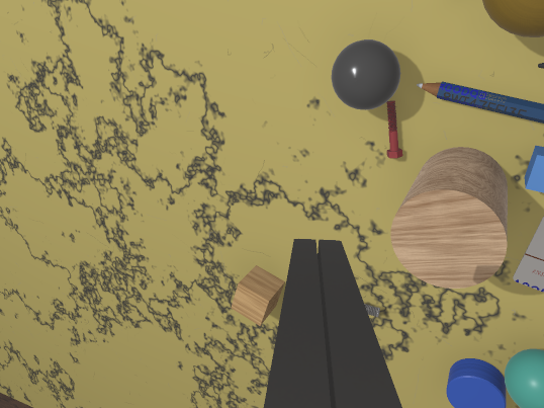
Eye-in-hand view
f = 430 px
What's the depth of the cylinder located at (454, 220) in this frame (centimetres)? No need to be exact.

21 centimeters

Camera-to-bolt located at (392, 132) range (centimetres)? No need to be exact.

28 centimeters

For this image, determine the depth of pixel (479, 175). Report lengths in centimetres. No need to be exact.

23 centimeters

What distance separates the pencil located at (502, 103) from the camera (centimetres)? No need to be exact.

25 centimeters

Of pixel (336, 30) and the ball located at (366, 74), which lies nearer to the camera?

The ball located at (366, 74)

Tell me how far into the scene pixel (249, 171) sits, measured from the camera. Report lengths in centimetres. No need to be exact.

36 centimeters

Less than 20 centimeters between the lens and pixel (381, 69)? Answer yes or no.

No

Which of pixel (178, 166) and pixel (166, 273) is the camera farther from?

Pixel (166, 273)

